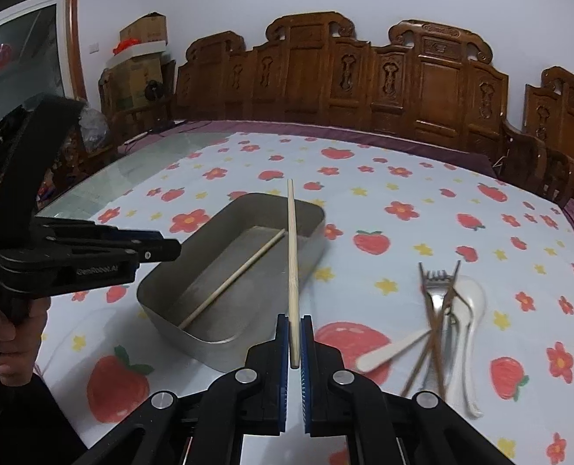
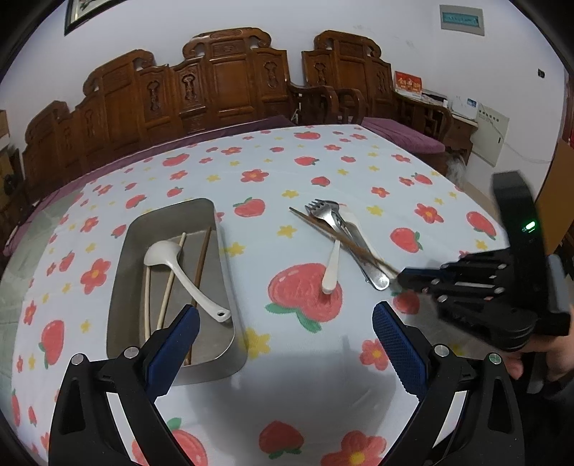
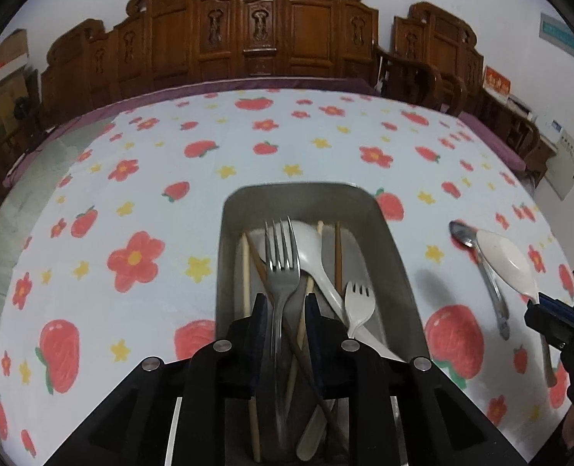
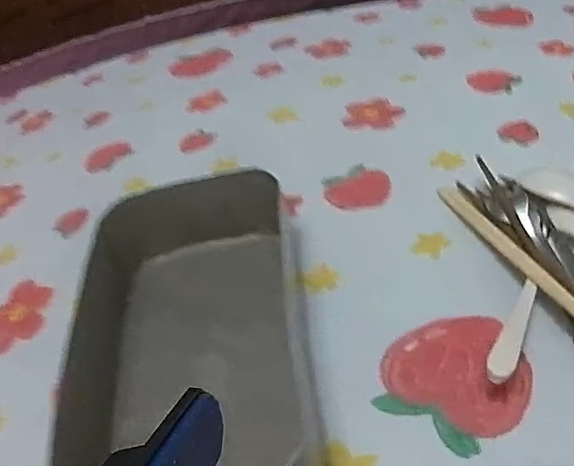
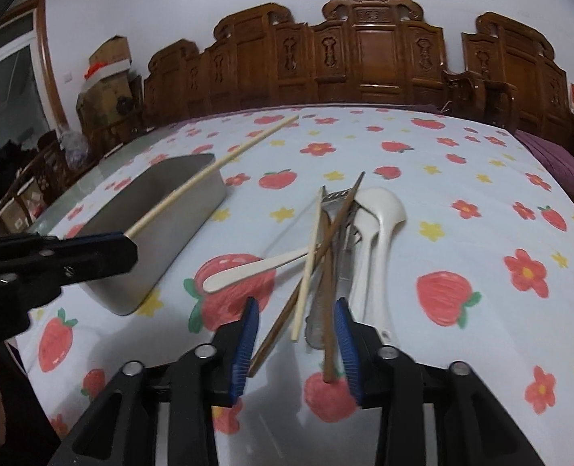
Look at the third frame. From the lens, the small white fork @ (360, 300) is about 7 in away.
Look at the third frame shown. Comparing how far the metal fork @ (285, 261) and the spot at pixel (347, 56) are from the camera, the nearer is the metal fork @ (285, 261).
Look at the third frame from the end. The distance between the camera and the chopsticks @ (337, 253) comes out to 8 in.
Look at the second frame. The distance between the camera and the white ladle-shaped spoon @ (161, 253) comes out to 9 in.
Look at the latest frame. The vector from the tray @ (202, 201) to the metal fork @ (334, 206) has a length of 6 in.
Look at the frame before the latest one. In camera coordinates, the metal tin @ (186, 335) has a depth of 13 in.
